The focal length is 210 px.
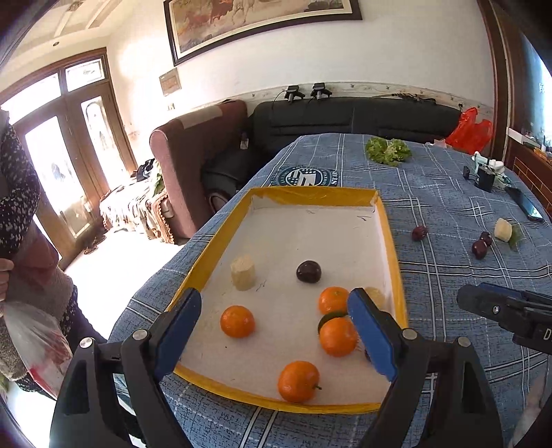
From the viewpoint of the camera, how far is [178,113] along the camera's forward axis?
1.977m

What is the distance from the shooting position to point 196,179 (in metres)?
1.339

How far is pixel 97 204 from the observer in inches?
82.75

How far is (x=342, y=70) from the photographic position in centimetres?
124.7

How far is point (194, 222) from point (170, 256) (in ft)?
1.172

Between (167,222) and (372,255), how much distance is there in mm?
1589

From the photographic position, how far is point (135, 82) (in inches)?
70.24

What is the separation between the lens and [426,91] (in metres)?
1.065

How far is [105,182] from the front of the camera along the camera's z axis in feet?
7.119

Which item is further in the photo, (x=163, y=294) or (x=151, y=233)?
(x=151, y=233)

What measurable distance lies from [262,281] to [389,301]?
5.96 inches

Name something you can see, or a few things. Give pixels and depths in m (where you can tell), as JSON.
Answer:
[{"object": "pale fruit chunk", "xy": [243, 273], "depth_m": 0.237}, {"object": "phone", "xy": [528, 205]}, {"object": "red date", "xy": [419, 233], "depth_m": 0.260}, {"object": "dark plum", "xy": [309, 271], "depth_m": 0.236}, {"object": "plastic bag", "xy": [38, 343]}, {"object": "yellow-rimmed white tray", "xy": [388, 242], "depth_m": 0.236}]

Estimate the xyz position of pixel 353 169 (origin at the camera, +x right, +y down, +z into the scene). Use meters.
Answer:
(0.186, -0.147, 0.463)

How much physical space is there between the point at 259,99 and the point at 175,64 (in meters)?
1.105

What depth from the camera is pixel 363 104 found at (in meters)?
1.223

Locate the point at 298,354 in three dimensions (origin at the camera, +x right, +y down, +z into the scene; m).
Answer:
(0.023, 0.116, 0.177)

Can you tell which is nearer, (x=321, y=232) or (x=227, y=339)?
(x=227, y=339)

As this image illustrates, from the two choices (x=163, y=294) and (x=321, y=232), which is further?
(x=321, y=232)
